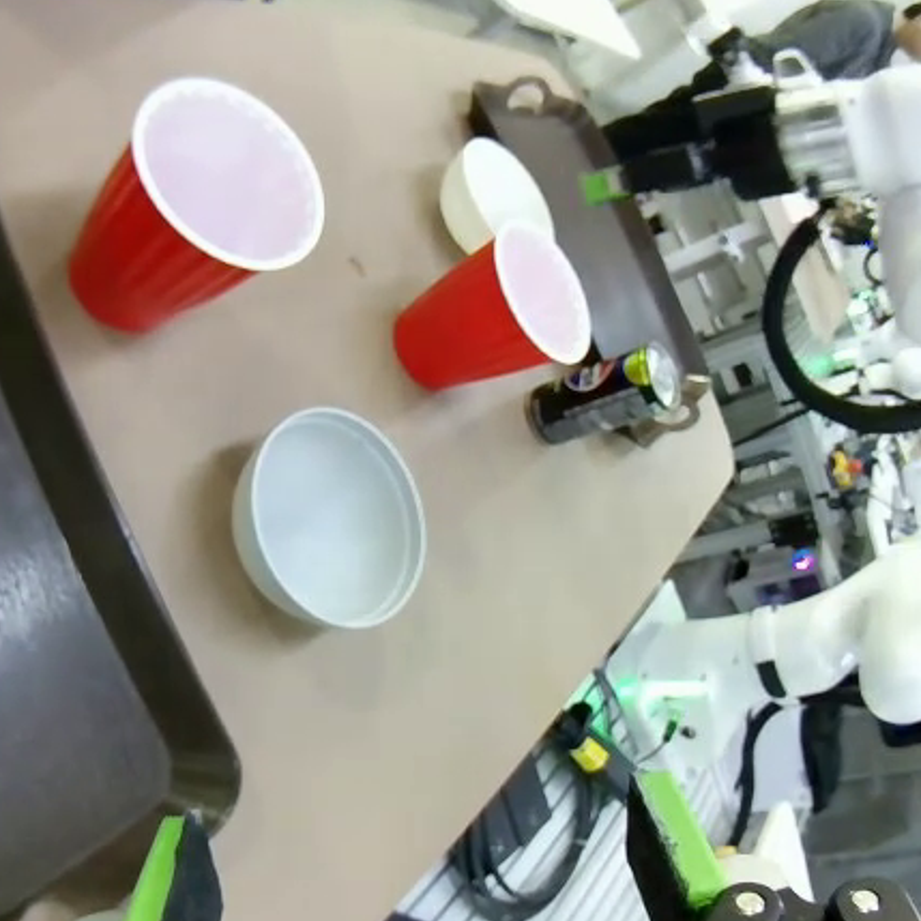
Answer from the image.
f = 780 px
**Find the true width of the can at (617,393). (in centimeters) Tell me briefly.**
For the can at (617,393), the width is 5.6 centimeters.

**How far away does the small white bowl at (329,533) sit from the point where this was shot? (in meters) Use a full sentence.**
Relative to the camera, the small white bowl at (329,533) sits at a depth of 0.434 meters.

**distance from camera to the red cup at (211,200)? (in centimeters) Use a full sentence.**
From the lens, the red cup at (211,200) is about 34.7 centimeters away.

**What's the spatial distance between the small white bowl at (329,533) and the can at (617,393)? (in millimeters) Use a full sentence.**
Between the small white bowl at (329,533) and the can at (617,393), the distance is 257 millimeters.

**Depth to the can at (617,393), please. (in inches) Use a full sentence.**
Looking through the camera, the can at (617,393) is about 21.6 inches away.

